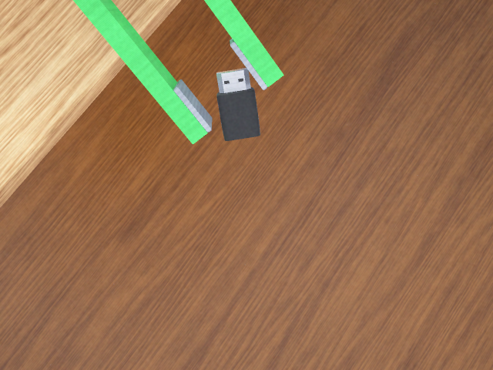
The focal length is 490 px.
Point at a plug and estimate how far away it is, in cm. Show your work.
Pixel: (237, 105)
Edges: (232, 70), (242, 138)
Span in pixels = √((242 − 232)² + (138 − 70)²) = 69 px
True span ≈ 3.0 cm
Depth = focal length × true span ÷ span in pixels = 490 × 3.0 ÷ 69 = 21.3 cm
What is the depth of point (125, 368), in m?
1.095
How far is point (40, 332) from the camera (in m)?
1.098
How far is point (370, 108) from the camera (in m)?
1.255
